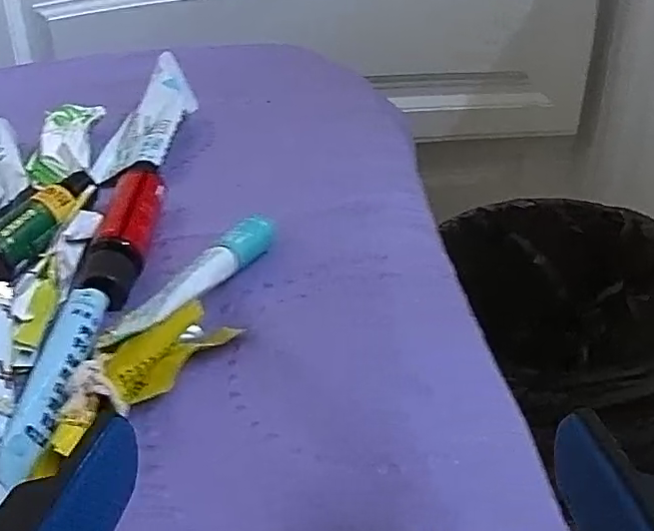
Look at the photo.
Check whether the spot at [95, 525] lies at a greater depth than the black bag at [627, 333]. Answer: no
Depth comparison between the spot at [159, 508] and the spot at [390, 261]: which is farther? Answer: spot at [390, 261]
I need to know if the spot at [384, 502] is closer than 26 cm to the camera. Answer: yes
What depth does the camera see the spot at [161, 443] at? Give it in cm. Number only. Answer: 17.7
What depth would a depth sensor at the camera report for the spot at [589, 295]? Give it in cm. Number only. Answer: 43.4
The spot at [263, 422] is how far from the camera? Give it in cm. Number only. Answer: 18.2
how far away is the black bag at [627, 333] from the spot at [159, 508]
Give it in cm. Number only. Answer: 37.4
